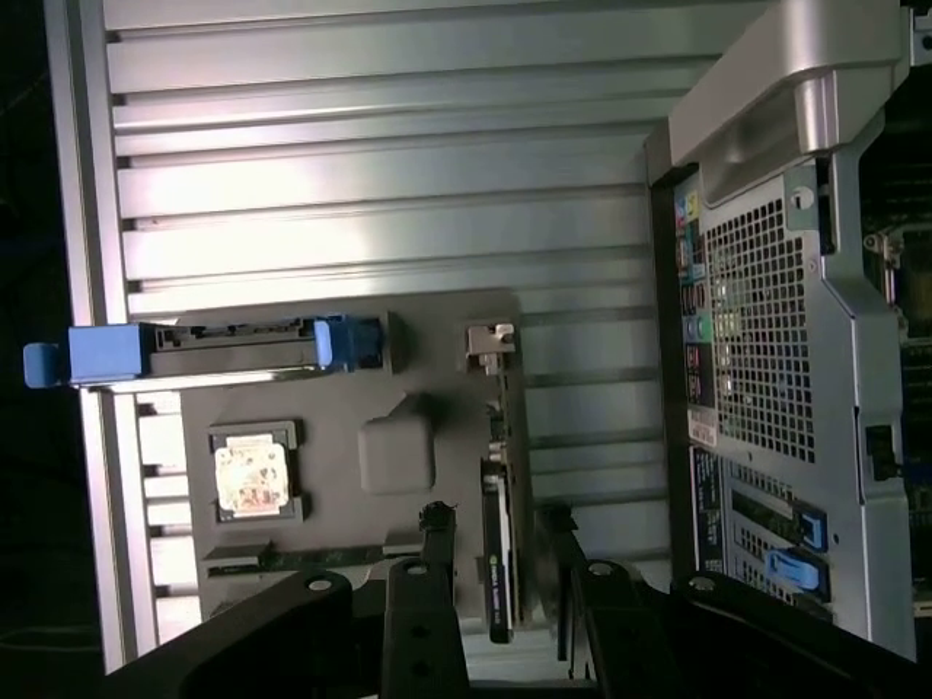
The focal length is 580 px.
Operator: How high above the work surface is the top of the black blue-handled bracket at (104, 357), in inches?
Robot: 6.5 in.
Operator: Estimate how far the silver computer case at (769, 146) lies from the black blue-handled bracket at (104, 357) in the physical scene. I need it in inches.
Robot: 11.2 in.
